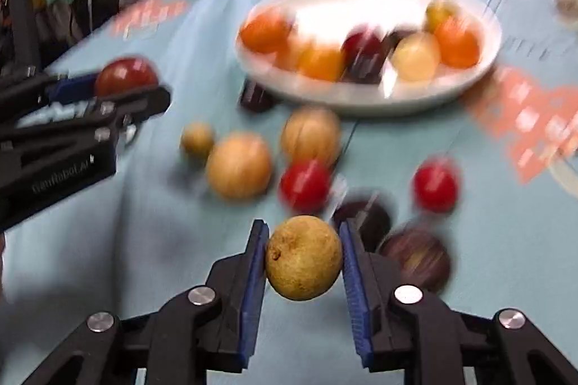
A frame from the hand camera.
In a y-up frame laid over the photo, is the y component of the offset vector from the tan round fruit at 239,165 toward the small yellow-brown fruit at 304,266 negative or positive?
Answer:
negative
Suppose a depth-based mist overlay is applied to the picture. Which of the small yellow-brown fruit at 304,266 or the tan round fruit at 239,165 would be hidden more by the mist?
Answer:
the tan round fruit
